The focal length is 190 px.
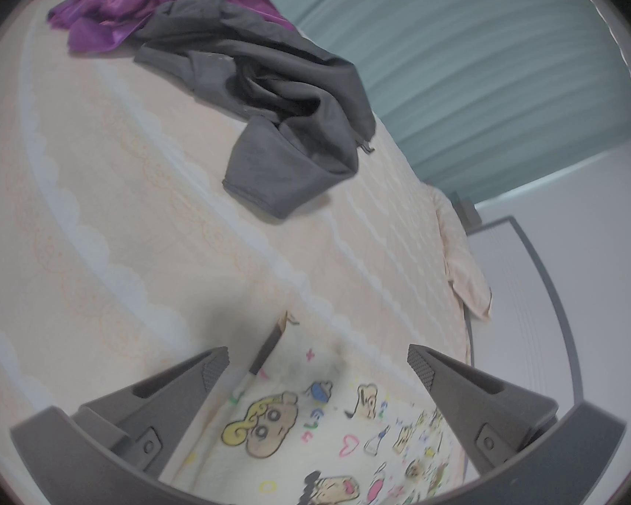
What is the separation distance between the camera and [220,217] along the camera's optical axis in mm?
119

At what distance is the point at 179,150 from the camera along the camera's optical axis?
0.353ft

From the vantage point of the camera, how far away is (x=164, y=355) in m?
0.072

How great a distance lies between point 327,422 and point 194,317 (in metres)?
0.123

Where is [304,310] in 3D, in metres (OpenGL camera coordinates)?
(-0.008, -0.043, -0.138)

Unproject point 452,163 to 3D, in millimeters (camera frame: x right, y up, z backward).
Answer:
(956, 632, -1088)

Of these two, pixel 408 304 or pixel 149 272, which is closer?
pixel 149 272

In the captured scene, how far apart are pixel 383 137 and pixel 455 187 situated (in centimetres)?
98.1

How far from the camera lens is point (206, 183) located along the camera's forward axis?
0.386 feet

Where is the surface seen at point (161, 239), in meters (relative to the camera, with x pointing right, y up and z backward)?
(-0.085, 0.008, -0.089)

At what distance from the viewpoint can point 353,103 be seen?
0.527 feet

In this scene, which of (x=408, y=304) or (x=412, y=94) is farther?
(x=412, y=94)

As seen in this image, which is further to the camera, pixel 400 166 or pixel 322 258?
pixel 400 166

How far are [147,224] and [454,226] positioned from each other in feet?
3.077

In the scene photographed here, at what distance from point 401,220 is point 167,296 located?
0.418m

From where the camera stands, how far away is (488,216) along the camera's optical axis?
1010 millimetres

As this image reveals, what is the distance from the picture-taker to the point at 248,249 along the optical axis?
0.125 m

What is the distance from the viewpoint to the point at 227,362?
0.291 ft

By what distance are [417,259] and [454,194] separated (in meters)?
1.301

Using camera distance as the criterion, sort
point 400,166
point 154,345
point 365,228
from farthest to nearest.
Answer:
point 400,166 → point 365,228 → point 154,345

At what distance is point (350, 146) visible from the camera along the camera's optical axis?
14.9 cm

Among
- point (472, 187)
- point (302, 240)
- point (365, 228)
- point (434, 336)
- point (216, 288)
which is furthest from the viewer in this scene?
point (472, 187)

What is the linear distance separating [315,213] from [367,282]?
0.099 meters
